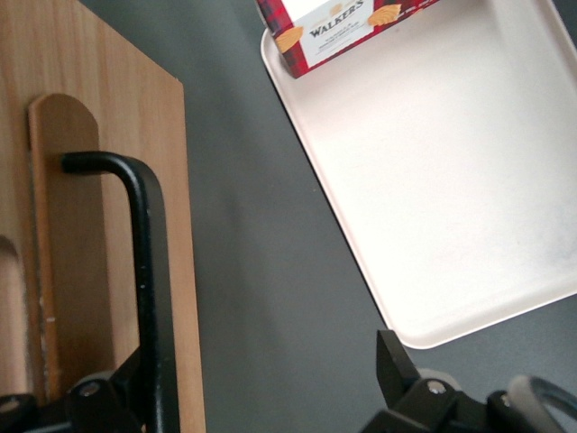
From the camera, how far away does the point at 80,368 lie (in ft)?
0.41

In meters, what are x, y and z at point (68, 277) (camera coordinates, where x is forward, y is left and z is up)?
(0.126, 0.082, -0.022)

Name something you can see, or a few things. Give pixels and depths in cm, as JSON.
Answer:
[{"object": "handle bar", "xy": [145, 262], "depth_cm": 11.7}]

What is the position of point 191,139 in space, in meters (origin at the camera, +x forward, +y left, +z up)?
(0.401, 0.117, 0.090)

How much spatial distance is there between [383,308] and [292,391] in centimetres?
14.3

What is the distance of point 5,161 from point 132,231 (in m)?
0.05

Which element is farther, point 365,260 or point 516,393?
point 365,260

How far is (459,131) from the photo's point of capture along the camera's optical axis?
354 millimetres

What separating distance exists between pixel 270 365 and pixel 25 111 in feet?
1.16

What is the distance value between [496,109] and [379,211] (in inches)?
6.10

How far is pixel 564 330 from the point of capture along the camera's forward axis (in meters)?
0.35

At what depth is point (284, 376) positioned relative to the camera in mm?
398

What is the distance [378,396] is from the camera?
38.2 cm

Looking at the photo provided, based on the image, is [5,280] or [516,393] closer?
[516,393]

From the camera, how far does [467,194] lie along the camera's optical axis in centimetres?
35.6

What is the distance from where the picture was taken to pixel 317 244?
38.5 centimetres

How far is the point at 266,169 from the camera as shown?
0.39 metres

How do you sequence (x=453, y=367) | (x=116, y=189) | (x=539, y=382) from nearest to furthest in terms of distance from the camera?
1. (x=116, y=189)
2. (x=539, y=382)
3. (x=453, y=367)
